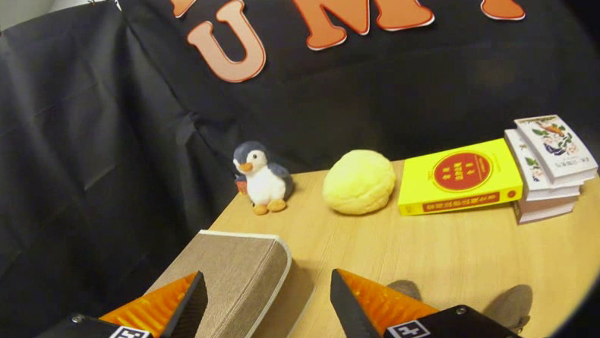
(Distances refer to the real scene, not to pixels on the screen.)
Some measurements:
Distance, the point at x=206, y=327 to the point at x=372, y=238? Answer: 372 millimetres
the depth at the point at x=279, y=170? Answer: 681 millimetres
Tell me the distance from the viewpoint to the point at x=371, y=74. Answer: 620 millimetres
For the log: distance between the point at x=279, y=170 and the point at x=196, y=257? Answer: 377 millimetres
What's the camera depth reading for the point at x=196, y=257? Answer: 359 millimetres
